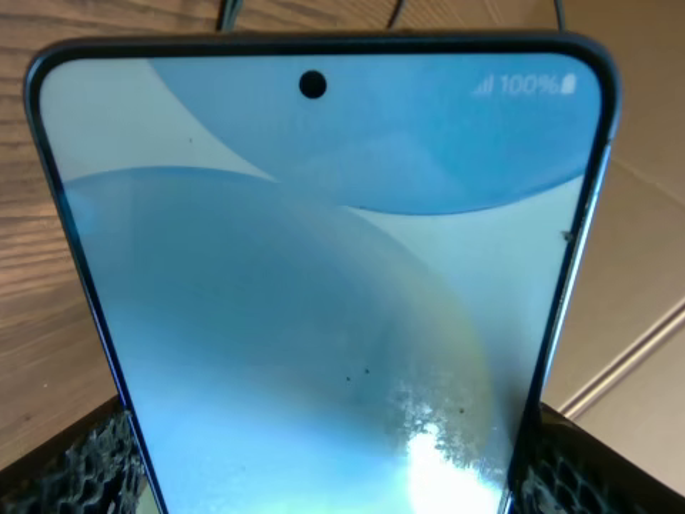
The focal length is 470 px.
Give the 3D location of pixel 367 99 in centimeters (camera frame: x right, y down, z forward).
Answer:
(0.3, -2.0, 5.8)

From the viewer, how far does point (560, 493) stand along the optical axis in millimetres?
77

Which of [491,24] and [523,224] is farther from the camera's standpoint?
[491,24]

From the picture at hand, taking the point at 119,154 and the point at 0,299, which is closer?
the point at 119,154

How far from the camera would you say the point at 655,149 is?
25.32 inches

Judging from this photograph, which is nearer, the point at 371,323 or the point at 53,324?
the point at 371,323

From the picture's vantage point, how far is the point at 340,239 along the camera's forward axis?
68 mm

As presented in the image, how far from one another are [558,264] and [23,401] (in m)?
0.309

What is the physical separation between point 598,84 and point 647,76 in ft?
2.373

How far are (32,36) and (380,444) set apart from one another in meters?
0.158

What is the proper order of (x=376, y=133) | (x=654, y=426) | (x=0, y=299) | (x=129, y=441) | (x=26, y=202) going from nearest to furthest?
1. (x=376, y=133)
2. (x=129, y=441)
3. (x=26, y=202)
4. (x=0, y=299)
5. (x=654, y=426)

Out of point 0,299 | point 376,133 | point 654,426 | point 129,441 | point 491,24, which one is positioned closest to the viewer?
point 376,133

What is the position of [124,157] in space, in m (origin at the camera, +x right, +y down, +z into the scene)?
(-0.030, -0.014, 0.063)

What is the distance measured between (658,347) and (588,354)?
9.6cm

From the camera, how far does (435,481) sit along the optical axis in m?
0.090

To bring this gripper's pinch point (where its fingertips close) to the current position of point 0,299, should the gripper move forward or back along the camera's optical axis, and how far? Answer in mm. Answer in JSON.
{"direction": "forward", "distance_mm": 109}

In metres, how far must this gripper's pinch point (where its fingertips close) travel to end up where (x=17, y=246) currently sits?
0.171

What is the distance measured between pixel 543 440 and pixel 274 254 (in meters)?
0.056

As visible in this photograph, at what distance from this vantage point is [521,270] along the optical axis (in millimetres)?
69

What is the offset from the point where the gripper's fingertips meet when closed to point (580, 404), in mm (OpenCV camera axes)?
(394, 210, 669)

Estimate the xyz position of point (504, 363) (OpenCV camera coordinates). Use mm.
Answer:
(27, 18, 77)

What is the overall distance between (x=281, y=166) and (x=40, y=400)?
0.303 meters

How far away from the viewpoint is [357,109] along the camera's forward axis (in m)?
0.059

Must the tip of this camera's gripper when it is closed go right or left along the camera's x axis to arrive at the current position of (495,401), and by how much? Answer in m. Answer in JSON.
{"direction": "right", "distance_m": 0.029}

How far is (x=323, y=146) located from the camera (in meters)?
0.061

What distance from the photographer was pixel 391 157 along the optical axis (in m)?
0.062

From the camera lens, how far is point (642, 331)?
704 mm
